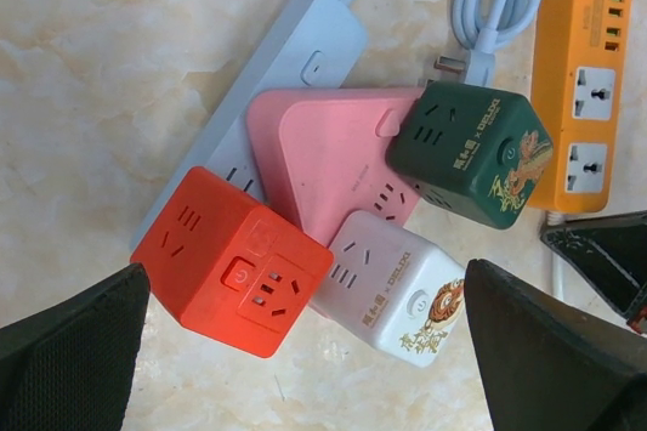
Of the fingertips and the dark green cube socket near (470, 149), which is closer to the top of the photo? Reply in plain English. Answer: The dark green cube socket near (470, 149) is nearer the top of the photo than the fingertips.
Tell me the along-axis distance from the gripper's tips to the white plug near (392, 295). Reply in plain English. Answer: The gripper's remaining advance to be level with the white plug near (392, 295) is 4.3 centimeters.
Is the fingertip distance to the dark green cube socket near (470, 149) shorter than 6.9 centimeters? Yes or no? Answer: no
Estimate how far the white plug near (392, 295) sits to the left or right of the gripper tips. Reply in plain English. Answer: For the fingers to line up with the white plug near (392, 295), the hand should shift 3.8 centimeters right.
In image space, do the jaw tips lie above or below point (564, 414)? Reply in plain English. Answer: In the image, the jaw tips are above point (564, 414).
